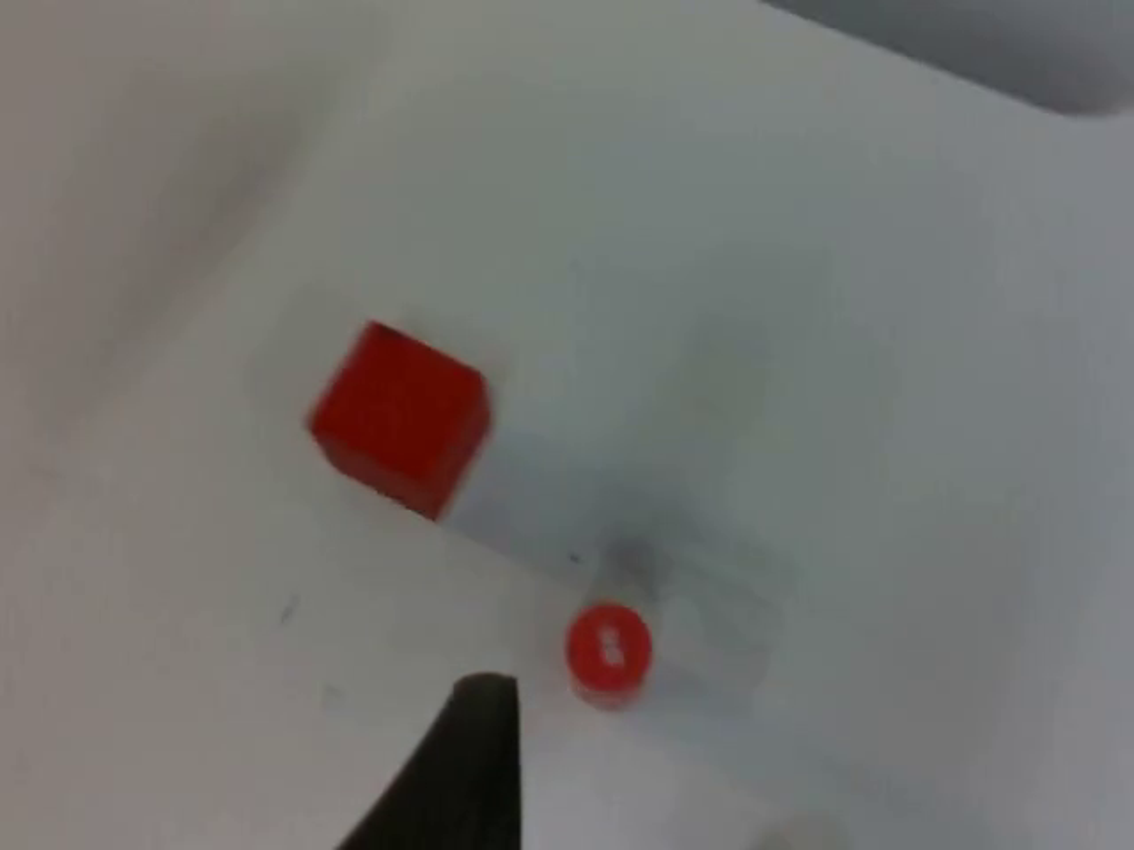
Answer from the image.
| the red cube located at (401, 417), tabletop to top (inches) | 1.9 |
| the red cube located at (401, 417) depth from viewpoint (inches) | 15.5 |
